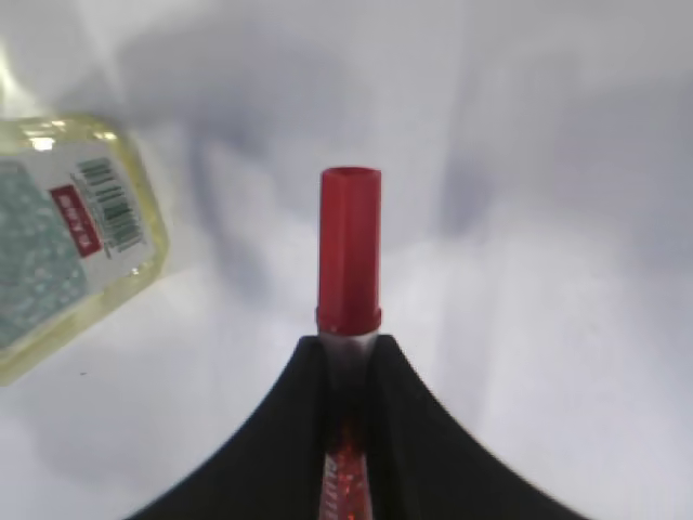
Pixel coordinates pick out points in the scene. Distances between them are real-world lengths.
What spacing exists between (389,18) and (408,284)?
0.08 m

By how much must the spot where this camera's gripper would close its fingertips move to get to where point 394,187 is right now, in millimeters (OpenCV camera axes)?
(15, -41, 37)

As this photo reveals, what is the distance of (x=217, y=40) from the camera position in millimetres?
153

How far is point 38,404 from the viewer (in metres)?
0.21

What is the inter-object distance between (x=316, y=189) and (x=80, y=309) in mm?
72

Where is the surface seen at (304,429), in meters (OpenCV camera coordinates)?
(-0.007, 0.029, 0.080)

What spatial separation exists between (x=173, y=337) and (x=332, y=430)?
10.2 cm

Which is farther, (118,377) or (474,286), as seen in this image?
(118,377)

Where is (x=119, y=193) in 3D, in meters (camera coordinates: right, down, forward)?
(-0.067, -0.013, 0.156)

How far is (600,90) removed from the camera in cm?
13.9

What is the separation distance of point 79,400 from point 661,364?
20.6cm

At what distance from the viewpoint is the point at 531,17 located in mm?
136

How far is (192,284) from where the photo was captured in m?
0.18

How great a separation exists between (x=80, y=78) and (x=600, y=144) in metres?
0.15

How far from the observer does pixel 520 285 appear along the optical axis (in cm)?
16.0

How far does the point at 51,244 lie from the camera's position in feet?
0.42

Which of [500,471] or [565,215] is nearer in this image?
[500,471]

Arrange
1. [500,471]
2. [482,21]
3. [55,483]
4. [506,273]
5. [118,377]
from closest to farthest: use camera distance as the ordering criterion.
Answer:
[500,471] < [482,21] < [506,273] < [118,377] < [55,483]

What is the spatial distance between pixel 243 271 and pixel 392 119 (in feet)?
0.23

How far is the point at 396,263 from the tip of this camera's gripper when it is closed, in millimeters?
50

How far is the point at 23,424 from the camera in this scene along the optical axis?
0.723 feet

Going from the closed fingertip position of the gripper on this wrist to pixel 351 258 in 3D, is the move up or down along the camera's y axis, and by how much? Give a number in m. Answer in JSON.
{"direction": "up", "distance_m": 0.022}

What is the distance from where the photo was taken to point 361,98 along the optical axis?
0.495 ft

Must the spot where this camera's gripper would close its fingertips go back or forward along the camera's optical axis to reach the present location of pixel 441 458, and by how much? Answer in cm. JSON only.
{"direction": "back", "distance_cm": 4.9}

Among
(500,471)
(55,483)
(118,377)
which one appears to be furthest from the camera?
(55,483)

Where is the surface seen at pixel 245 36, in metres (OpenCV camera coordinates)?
(-0.029, -0.058, 0.152)

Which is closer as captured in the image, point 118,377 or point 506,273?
point 506,273
